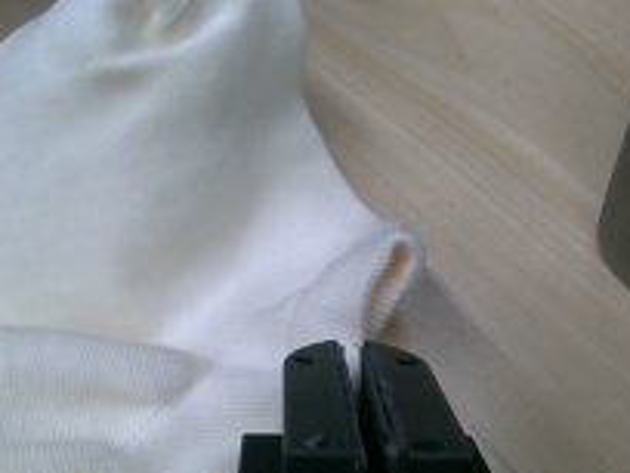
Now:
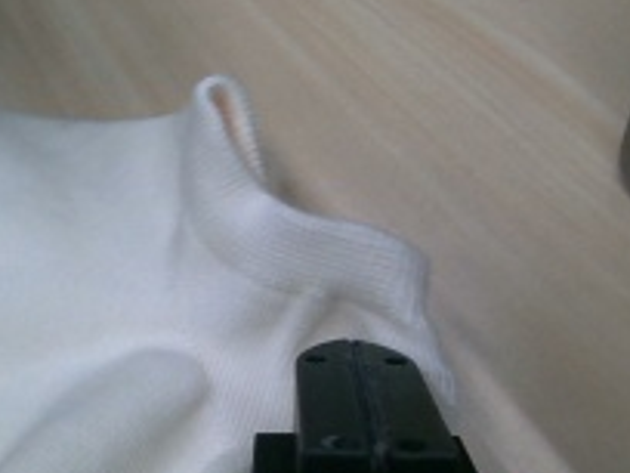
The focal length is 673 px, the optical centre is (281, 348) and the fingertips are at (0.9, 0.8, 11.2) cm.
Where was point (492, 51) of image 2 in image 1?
[476, 132]
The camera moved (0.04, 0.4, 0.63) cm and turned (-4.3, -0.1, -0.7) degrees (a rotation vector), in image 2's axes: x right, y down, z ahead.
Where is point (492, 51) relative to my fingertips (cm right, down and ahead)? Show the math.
Same point in image 1: (476, 132)
Lens distortion: small, but the point shifts too little to triangulate reliably
Estimated depth ≈ 15.6 cm
Right of the camera = (x - centre x) * depth / focal length = (492 - 281) * 15.6 / 673 = 4.9 cm
Down from the camera = (y - centre y) * depth / focal length = (51 - 348) * 15.6 / 673 = -6.9 cm
From the fingertips = (right, down, depth) - fingertips = (4.9, -6.9, 15.6) - (0.9, 0.8, 11.2) = (4.0, -7.7, 4.4) cm
Between the fingers? no
